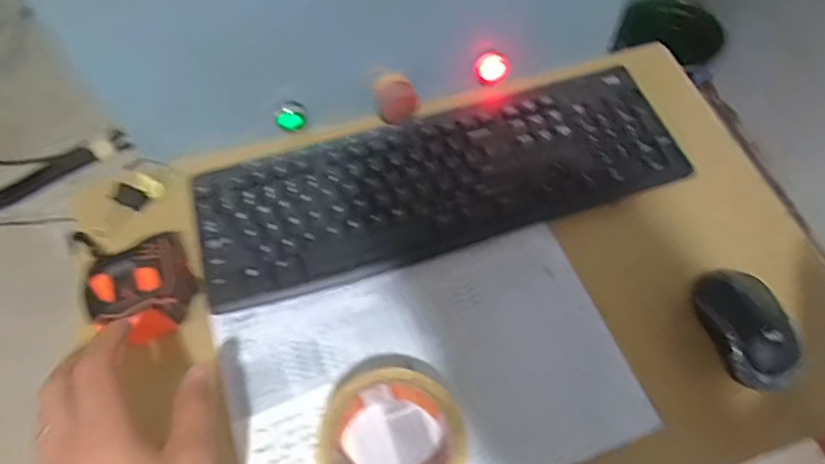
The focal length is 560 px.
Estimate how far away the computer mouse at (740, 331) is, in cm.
42.5
